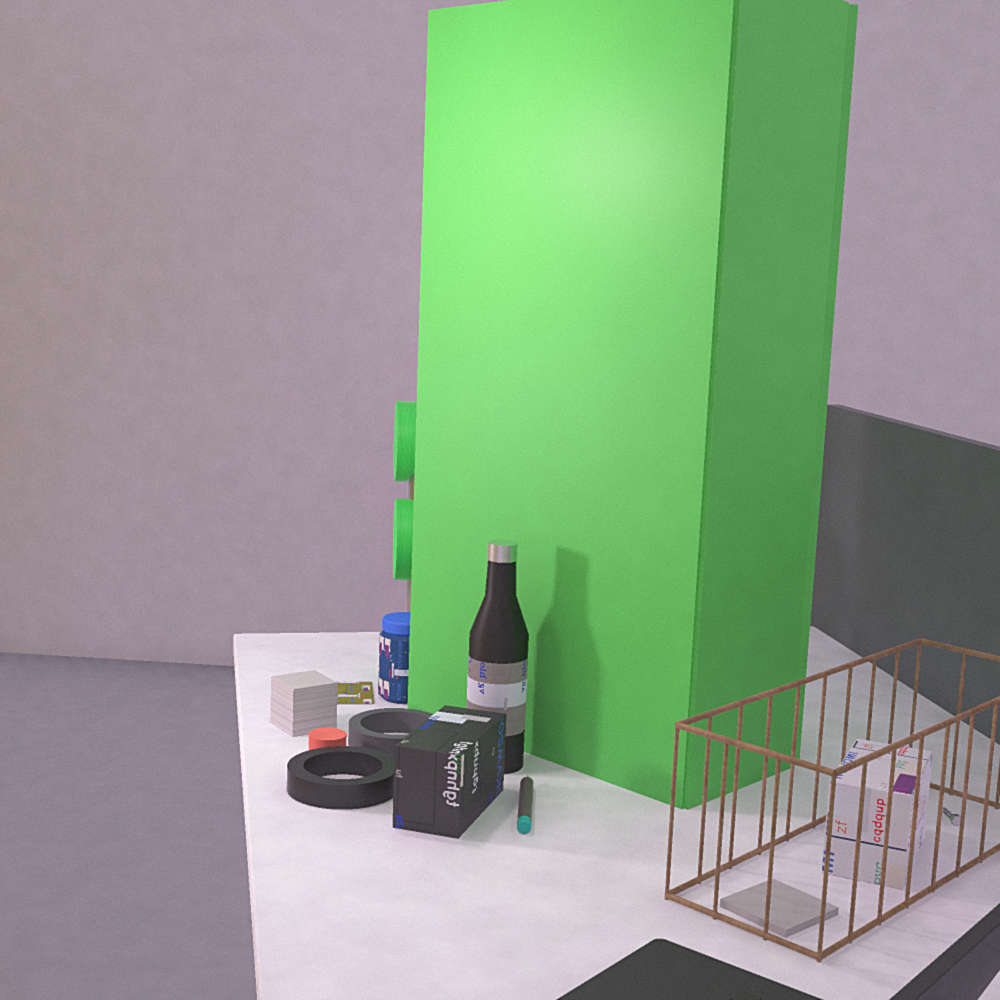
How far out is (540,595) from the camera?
1.49 meters

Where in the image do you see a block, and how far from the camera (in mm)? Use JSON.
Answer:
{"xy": [303, 702], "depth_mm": 1545}

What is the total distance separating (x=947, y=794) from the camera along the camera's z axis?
1.45 meters

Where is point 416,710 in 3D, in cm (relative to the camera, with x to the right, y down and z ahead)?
(-9.0, 22.7, 157.4)

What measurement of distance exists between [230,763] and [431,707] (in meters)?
2.58

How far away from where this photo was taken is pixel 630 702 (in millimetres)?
1419

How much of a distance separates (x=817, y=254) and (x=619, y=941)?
679mm

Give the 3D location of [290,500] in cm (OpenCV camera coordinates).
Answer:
(-70.1, 0.2, 487.3)

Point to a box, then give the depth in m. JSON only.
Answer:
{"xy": [877, 814], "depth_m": 1.226}

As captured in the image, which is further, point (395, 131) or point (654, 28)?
point (395, 131)

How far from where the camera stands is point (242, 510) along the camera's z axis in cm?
489.1

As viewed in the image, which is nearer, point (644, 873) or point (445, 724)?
point (644, 873)

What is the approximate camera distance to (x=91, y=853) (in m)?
3.43

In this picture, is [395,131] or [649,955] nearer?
[649,955]

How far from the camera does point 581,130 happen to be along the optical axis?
1.39 metres

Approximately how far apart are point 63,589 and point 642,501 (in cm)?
396.2

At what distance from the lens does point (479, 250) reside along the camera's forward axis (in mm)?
1505

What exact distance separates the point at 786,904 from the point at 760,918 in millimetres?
37

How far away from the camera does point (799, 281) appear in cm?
139.0
